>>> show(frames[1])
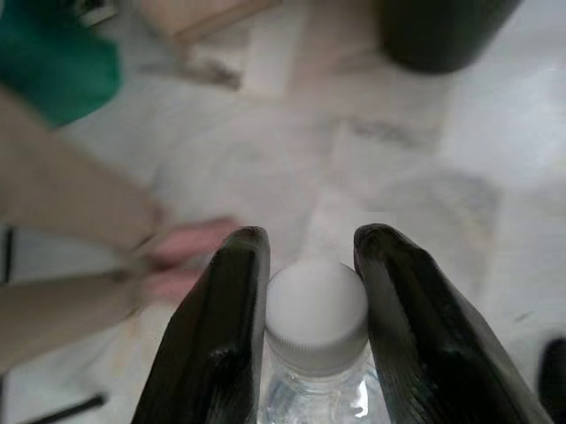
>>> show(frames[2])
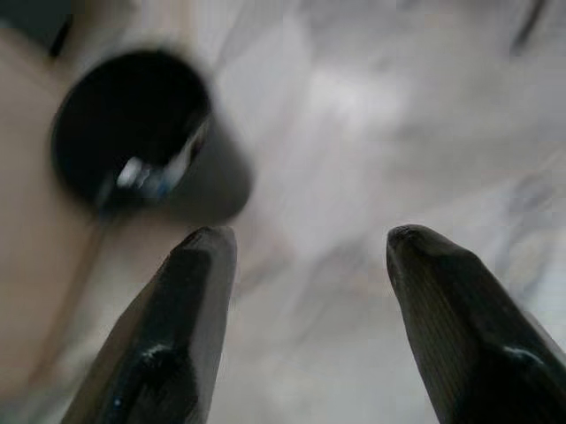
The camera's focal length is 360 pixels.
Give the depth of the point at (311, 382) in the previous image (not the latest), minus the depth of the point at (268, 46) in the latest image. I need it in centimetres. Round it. -78cm
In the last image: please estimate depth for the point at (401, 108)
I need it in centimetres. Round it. about 80cm
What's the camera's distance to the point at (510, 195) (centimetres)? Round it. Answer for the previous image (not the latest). about 66cm
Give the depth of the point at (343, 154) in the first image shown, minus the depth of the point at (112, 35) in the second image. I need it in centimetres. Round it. -24cm
